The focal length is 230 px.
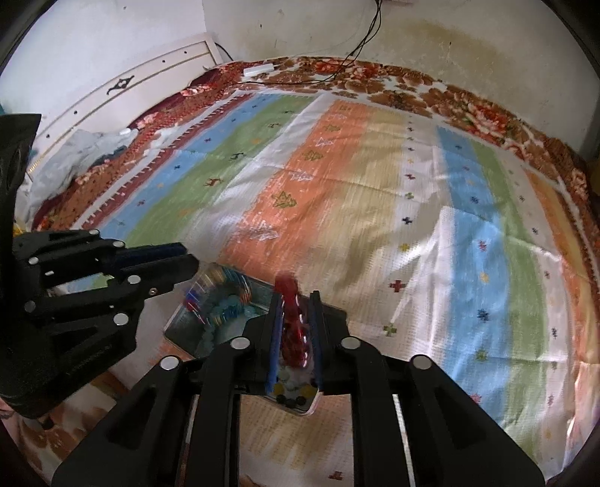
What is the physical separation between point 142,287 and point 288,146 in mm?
430

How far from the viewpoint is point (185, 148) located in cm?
48.4

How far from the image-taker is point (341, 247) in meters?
0.301

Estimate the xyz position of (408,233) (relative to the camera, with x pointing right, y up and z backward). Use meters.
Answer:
(0.157, 0.018, -0.306)

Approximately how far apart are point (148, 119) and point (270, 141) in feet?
1.897

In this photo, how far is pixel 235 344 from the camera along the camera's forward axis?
76mm

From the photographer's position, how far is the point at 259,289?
0.213 metres

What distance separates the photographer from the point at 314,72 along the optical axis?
767 millimetres

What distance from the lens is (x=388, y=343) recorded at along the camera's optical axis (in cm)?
21.5

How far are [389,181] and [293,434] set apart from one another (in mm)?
393

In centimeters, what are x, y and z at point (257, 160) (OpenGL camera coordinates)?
(-8.1, 16.5, -42.4)

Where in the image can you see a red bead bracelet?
(292, 318)

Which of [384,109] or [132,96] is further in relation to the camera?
[132,96]

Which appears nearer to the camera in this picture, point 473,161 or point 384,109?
point 473,161

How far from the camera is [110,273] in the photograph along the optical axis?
0.098m

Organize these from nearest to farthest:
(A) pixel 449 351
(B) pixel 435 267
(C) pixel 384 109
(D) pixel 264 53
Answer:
(A) pixel 449 351 → (B) pixel 435 267 → (C) pixel 384 109 → (D) pixel 264 53

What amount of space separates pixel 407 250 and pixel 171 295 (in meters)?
0.316

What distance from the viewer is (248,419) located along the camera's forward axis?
174 millimetres
